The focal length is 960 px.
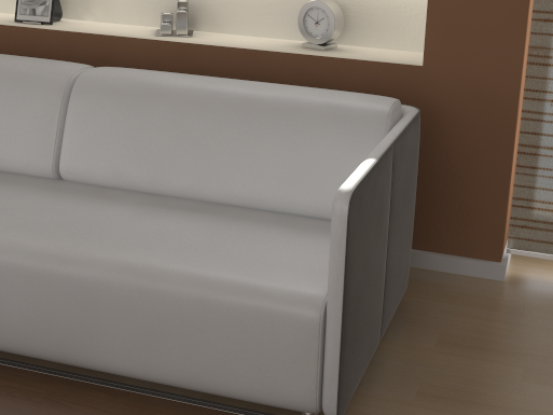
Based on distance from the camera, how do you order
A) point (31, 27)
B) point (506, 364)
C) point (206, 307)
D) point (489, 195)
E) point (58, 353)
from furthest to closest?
point (31, 27) > point (489, 195) > point (506, 364) > point (58, 353) > point (206, 307)

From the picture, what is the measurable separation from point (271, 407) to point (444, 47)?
53.8 inches

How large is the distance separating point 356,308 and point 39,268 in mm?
829

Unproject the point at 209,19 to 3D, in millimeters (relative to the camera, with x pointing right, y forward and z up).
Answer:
(-260, 3693, 730)

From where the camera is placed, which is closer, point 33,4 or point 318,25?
point 318,25

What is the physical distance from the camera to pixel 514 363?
2803 mm

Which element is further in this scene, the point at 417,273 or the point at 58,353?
the point at 417,273

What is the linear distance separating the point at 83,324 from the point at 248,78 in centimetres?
127

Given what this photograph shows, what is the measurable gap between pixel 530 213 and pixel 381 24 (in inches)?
34.4

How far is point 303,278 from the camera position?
2399 millimetres

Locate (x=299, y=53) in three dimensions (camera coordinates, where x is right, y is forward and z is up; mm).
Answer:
(80, 3363, 547)

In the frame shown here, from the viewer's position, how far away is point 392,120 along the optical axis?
9.20ft

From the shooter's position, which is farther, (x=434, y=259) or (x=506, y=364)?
(x=434, y=259)

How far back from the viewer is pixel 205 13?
3.69 meters

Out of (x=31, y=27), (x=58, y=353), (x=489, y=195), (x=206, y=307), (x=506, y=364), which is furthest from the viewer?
(x=31, y=27)

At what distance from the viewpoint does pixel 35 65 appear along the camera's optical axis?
3164 mm

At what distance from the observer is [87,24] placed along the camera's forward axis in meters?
3.79

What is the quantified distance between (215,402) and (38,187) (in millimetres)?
943

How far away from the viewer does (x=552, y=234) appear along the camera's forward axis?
3.35 meters

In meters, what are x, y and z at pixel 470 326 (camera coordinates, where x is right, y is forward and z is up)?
(0.61, 3.02, -0.37)

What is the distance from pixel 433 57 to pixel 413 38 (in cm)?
28

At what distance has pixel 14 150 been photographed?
3.11 meters

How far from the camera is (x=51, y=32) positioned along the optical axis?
365 centimetres
